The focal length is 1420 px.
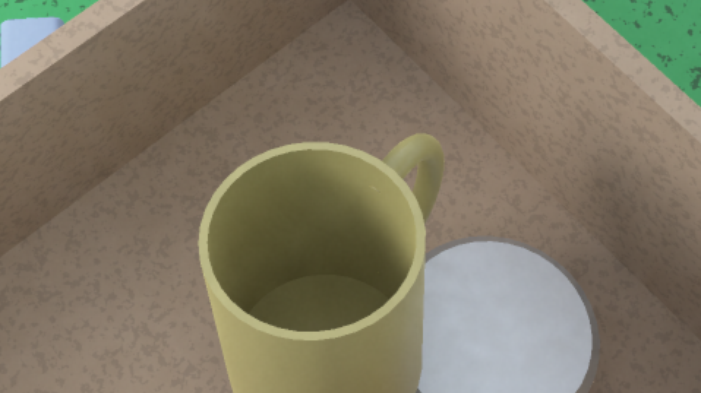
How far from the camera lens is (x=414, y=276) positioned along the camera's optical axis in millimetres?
465

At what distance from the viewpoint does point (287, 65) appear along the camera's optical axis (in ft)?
2.123

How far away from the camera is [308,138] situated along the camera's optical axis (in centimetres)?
63.3

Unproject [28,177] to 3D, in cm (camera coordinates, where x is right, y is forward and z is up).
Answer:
(-12.8, 56.2, 0.7)

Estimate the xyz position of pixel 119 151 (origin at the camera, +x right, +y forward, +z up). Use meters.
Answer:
(-0.099, 0.606, 0.019)

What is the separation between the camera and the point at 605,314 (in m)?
0.609

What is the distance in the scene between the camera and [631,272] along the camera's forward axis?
2.026 ft

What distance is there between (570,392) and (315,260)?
110mm

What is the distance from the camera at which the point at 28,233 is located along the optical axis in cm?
60.2

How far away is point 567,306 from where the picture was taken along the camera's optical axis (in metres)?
0.572

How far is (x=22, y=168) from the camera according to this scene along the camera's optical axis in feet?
1.812

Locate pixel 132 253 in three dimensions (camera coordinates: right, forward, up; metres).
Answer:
(-0.093, 0.605, -0.024)

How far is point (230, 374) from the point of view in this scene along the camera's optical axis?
52.8cm
